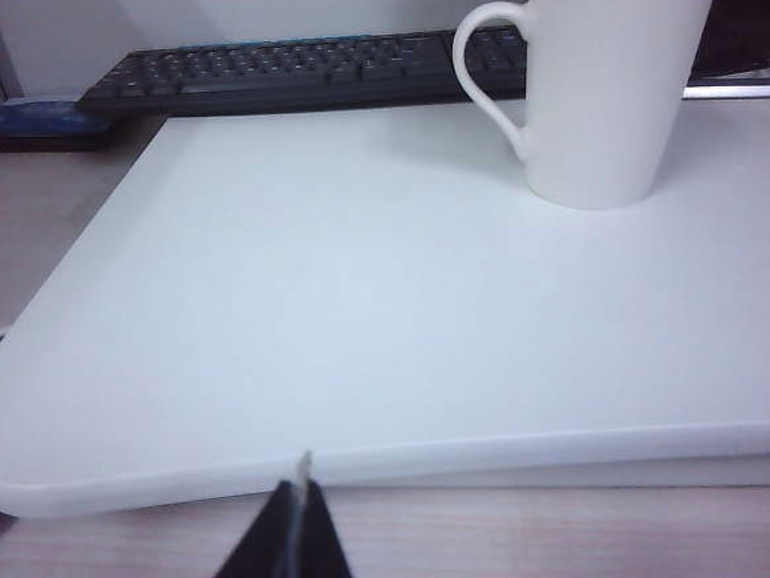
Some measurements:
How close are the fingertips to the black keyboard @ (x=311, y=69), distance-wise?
435mm in a straight line.

